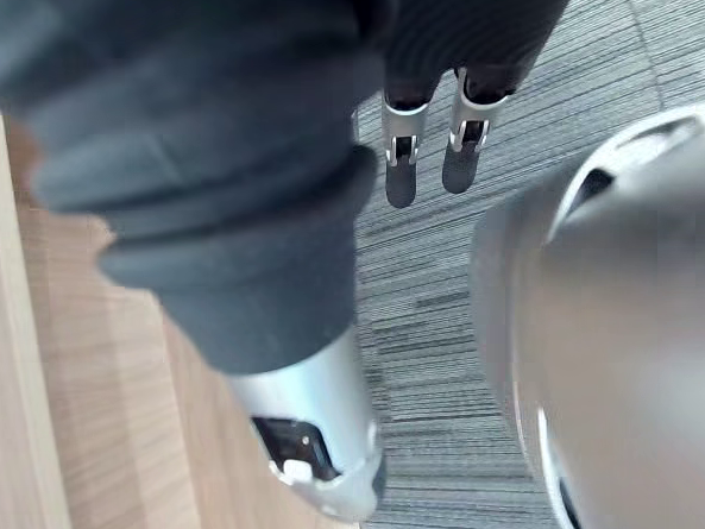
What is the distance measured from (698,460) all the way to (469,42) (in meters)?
0.113

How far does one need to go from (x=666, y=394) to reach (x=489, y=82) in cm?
10.6

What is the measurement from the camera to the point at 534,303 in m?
0.145

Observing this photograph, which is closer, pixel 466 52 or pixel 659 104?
pixel 466 52

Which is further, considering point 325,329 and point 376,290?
point 376,290

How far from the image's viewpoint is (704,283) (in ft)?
0.297

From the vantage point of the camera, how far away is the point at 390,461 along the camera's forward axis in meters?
0.625

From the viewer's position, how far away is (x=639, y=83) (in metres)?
0.495

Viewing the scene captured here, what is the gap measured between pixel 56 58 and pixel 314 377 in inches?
2.19

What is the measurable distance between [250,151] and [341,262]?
2.7cm

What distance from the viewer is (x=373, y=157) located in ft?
0.230

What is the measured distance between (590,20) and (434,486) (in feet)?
2.437

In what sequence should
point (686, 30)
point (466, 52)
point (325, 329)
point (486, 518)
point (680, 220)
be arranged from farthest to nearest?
point (486, 518) → point (686, 30) → point (680, 220) → point (466, 52) → point (325, 329)

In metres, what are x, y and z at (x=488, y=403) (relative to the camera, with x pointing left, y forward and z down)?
(-0.213, 0.563, 0.220)

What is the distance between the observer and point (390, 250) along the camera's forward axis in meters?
0.636

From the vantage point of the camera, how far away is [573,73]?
52.7 centimetres

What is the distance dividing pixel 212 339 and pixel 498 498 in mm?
658

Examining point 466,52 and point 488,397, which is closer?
point 466,52

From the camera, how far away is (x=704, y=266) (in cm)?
9.4

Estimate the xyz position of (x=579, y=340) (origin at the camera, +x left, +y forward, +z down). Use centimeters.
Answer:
(-7.6, 12.2, 2.6)

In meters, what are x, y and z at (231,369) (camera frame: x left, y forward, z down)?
(0.021, 0.059, 0.018)

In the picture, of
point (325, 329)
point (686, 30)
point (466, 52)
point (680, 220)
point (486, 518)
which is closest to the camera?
point (325, 329)

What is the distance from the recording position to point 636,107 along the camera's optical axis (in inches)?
19.49
